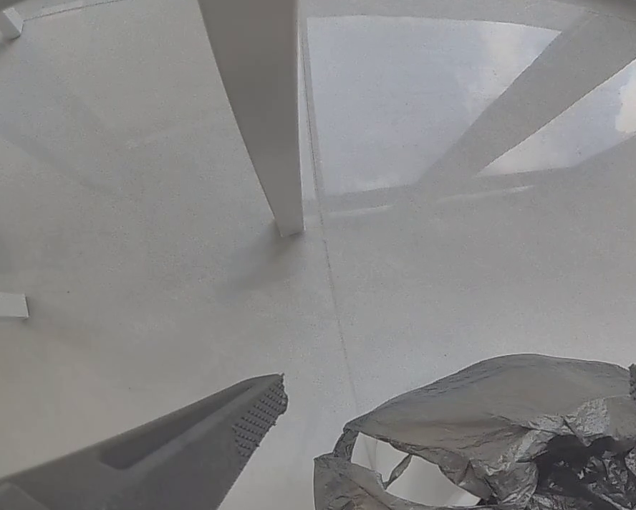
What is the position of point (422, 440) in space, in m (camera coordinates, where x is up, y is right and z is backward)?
(-0.098, 0.049, -0.182)

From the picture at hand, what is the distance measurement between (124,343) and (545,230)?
0.515 metres

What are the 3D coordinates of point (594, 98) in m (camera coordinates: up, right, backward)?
(0.246, 0.430, -0.441)

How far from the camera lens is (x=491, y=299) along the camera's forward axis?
40.9 cm

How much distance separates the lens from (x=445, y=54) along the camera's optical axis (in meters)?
0.438

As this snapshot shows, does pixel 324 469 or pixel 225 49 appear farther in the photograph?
pixel 324 469

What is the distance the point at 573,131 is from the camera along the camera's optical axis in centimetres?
43.3

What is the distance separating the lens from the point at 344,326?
0.404 meters

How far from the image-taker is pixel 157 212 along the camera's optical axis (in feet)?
1.346

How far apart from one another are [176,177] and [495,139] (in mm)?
394

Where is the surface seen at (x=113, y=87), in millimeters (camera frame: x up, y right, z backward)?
(188, -262, -421)

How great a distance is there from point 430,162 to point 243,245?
0.235 meters

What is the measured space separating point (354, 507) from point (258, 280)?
258mm

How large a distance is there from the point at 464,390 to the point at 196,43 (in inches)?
18.68

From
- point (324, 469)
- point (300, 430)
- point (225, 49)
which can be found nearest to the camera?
point (225, 49)

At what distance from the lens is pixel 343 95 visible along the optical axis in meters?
0.428

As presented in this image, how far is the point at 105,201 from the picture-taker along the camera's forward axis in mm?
410

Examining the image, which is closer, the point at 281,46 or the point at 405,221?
the point at 281,46

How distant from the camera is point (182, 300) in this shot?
40.3 cm

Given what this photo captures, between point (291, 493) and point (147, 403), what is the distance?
175 mm

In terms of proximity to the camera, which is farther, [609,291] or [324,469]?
[609,291]

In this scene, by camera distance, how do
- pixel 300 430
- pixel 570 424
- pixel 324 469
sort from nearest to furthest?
pixel 570 424 → pixel 324 469 → pixel 300 430

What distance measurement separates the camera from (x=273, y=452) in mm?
391
